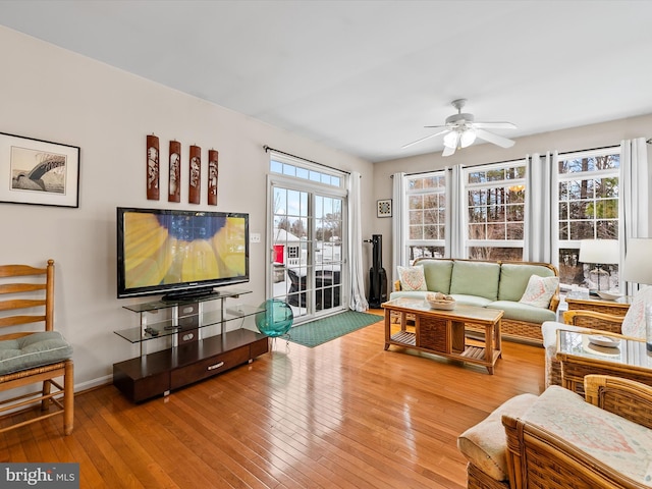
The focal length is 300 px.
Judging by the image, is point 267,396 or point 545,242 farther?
point 545,242

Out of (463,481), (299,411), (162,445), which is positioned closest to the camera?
(463,481)

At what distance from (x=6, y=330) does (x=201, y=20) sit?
2568 millimetres

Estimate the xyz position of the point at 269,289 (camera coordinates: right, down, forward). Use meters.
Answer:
(-0.73, 0.59, 3.93)

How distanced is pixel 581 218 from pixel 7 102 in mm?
6046

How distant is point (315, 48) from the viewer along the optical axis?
2367mm

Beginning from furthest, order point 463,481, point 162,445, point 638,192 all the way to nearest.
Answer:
point 638,192 > point 162,445 > point 463,481

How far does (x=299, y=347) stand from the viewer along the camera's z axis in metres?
3.52

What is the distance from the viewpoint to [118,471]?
1.61 metres

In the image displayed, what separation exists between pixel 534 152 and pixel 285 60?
3.77 metres

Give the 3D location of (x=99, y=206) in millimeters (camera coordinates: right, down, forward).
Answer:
(-1911, -322, 2566)

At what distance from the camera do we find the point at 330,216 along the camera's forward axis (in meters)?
5.10

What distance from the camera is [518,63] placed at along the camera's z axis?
2.56 m

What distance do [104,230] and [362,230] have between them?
411cm

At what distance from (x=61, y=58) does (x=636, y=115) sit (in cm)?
591

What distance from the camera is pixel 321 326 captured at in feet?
14.4

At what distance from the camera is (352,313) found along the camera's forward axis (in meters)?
5.15

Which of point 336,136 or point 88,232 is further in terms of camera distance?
point 336,136

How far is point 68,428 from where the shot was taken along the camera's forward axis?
6.22 feet

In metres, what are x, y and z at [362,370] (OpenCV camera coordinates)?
(0.34, 1.20, 2.90)

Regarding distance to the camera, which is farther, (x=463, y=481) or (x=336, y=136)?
(x=336, y=136)

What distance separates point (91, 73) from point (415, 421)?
3.67 meters

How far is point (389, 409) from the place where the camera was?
222 cm
